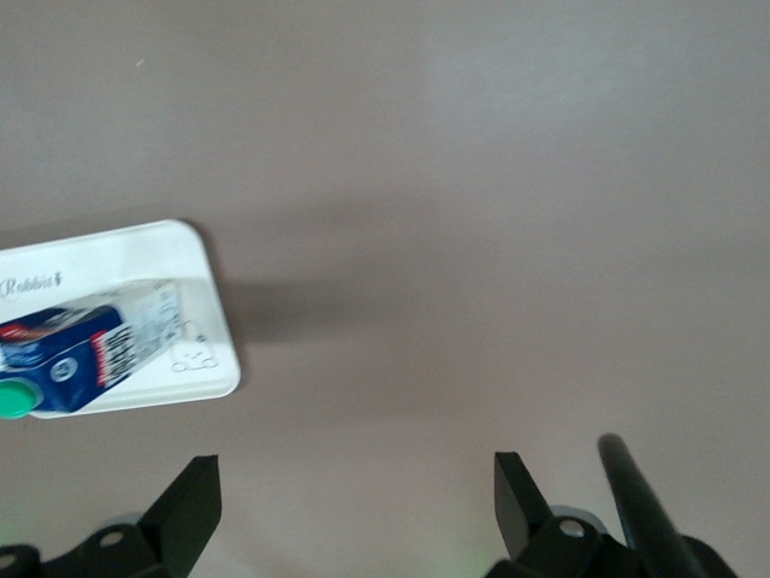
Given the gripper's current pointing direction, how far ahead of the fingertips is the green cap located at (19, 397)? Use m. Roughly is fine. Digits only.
0.18
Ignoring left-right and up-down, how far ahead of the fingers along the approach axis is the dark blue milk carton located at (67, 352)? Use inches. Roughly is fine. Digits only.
8
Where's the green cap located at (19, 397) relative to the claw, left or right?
left
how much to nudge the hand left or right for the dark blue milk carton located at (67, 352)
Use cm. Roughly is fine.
24 left
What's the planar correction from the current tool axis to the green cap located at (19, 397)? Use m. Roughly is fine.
0.27 left, then 0.04 down
